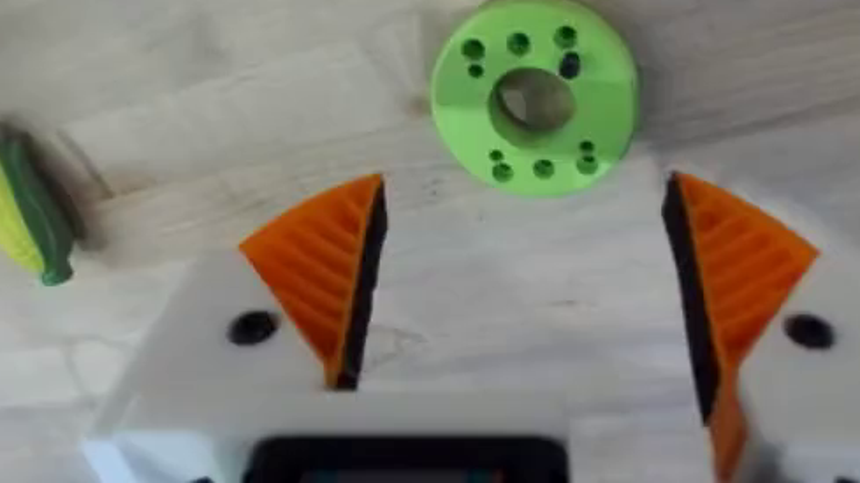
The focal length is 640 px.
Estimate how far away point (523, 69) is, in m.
0.281
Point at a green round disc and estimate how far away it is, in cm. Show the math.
Position in the image: (535, 85)
Opposite edges: (431, 95), (637, 95)
Apparent size = 637 - 431 = 206 px
Actual size ≈ 8.6 cm
Distance from the camera = focal length × actual size / apparent size = 640 × 8.6 / 206 = 26.7 cm
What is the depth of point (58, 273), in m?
0.366
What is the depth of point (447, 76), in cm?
26.9
